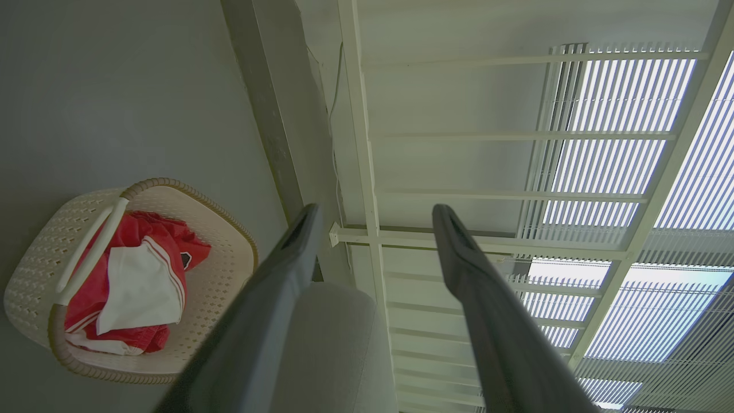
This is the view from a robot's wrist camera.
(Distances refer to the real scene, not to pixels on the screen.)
the spot at (446, 371) distance from the spot at (506, 136) - 1228mm.
sensor-to-spot at (535, 86) distance - 867mm.
how much farther the spot at (386, 206) is than the spot at (510, 16) - 478mm.
